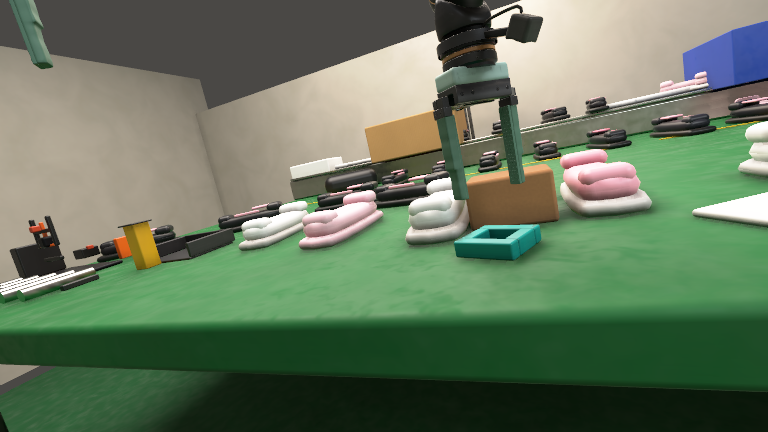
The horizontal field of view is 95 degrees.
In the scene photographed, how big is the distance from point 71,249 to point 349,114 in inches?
96.38

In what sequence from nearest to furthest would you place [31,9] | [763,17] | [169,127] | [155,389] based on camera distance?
[31,9] → [155,389] → [763,17] → [169,127]

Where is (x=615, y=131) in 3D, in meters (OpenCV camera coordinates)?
(0.893, -0.326, 1.356)

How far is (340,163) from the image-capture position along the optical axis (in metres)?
2.559

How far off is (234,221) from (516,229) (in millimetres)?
1100

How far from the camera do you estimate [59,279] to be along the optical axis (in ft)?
2.859

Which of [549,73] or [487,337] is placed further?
[549,73]

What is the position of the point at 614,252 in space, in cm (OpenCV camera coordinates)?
(23.8, 3.8, 36.3)

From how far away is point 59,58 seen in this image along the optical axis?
276.8cm

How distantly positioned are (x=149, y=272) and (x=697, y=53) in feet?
7.987

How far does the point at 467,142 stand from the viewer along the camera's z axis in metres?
2.046

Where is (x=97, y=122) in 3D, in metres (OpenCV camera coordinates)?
(-2.410, -0.787, 2.955)

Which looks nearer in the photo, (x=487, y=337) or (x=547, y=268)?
(x=487, y=337)

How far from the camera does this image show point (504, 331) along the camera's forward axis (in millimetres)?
291

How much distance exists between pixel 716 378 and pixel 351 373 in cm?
29.1

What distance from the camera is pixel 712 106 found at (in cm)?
165.1

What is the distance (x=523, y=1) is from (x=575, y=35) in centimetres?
45.6

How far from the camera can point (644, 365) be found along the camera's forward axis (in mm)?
260

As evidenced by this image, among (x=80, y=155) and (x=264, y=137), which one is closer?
(x=80, y=155)

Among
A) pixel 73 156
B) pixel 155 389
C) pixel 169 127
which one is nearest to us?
pixel 155 389

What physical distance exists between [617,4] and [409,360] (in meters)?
3.070

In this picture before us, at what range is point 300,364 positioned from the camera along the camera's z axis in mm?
377

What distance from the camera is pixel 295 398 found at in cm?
143.5
